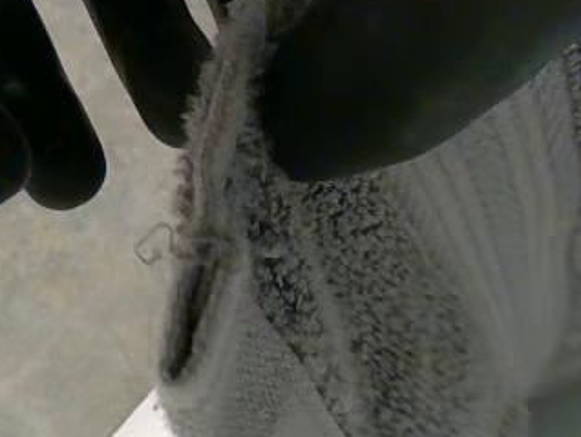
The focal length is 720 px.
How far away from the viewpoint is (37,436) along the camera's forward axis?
28.21 inches

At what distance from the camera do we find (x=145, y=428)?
0.705 m

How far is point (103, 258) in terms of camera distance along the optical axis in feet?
2.389

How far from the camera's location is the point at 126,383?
75.1 cm

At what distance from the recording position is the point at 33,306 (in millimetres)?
703

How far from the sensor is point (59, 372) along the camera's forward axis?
72.0cm

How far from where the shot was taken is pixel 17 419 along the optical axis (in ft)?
2.319

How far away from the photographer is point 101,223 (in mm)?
724

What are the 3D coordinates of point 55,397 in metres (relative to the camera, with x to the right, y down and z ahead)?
(-0.244, 0.187, 0.721)

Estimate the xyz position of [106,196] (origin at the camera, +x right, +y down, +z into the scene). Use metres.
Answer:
(-0.190, -0.023, 0.723)

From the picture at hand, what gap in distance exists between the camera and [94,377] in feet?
2.412

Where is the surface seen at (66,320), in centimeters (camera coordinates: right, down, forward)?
(-23.1, 10.6, 71.8)
